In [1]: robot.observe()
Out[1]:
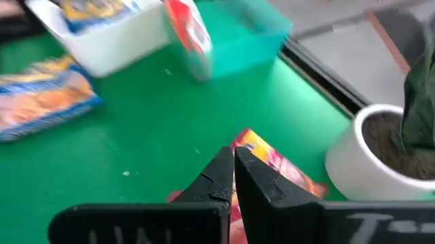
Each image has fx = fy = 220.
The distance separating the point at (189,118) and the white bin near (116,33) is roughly 16.5 cm.
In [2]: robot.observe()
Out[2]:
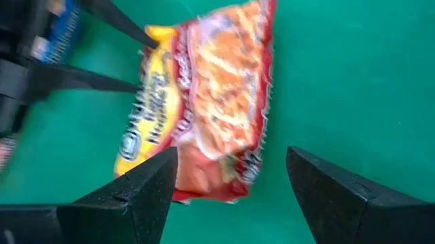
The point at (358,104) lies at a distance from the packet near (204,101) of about 9.2 cm.
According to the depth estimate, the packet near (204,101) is 13.6 cm from the camera.
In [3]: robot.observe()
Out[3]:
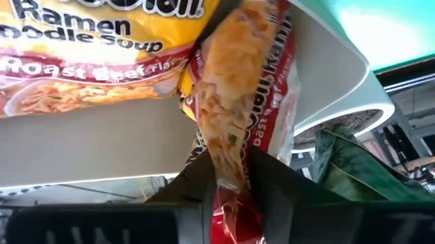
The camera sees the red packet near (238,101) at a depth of 9.6 cm.
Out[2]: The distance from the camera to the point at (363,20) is 13.7 cm.
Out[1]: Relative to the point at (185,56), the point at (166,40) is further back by 8.0 cm.
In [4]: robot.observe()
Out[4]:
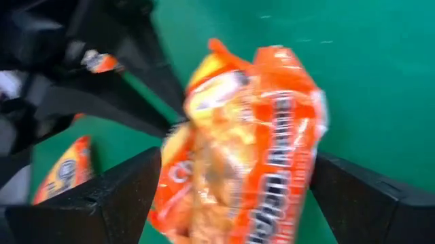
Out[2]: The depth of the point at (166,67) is 15.4 cm.
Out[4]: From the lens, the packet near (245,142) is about 10.0 cm away.
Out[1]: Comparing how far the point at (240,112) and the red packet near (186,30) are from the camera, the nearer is the red packet near (186,30).
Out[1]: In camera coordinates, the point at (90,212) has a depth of 3.5 cm.
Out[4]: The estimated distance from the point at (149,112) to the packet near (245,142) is 7.4 cm.
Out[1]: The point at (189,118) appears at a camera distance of 31.6 cm.
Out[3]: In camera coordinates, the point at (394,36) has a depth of 23.0 cm.
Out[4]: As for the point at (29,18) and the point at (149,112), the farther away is the point at (149,112).
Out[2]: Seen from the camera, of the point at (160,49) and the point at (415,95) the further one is the point at (160,49).
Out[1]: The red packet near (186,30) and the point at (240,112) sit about 13.3 cm from each other.
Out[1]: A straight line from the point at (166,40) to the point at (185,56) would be 10.7 cm long.
